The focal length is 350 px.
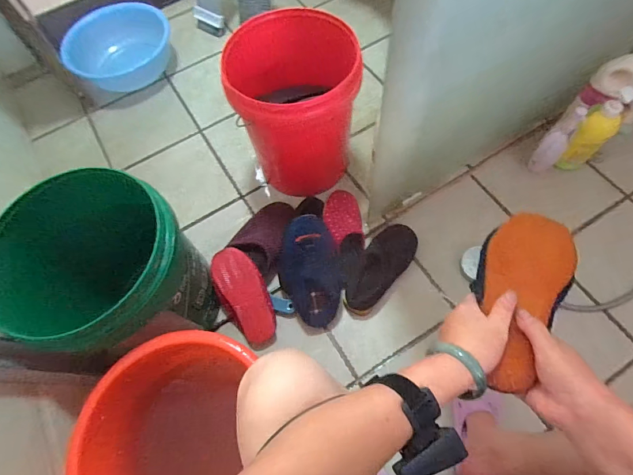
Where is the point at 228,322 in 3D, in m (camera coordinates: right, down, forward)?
(-0.223, 0.217, 0.878)

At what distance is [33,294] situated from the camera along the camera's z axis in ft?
1.94

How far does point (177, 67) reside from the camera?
124.3 centimetres

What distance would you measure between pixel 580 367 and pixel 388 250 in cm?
56.1

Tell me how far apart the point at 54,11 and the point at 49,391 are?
150.5 centimetres

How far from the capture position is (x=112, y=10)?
118.8 cm

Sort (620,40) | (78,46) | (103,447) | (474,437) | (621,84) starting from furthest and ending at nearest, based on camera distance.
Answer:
(78,46)
(620,40)
(621,84)
(474,437)
(103,447)

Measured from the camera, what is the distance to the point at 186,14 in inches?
53.66

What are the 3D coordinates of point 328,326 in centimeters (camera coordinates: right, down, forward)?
(2.8, 21.5, 83.4)

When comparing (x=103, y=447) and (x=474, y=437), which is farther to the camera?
(x=474, y=437)

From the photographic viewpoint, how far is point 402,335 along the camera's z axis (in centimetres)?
85.5

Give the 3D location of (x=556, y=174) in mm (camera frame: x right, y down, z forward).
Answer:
(660, -171, 963)

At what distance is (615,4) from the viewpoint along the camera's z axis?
92.1cm

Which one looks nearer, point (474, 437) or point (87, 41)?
point (474, 437)

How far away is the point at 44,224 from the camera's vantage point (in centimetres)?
61.8

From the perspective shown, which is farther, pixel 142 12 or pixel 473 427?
pixel 142 12

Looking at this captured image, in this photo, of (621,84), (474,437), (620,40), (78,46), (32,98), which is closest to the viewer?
(474,437)

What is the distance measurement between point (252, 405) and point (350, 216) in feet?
2.00

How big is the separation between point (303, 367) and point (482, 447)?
52.0 cm

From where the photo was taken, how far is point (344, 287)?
0.86 m

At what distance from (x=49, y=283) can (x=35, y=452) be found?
27.1cm

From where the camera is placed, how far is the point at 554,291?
0.42 m

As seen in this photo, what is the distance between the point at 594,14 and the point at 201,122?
1.17m
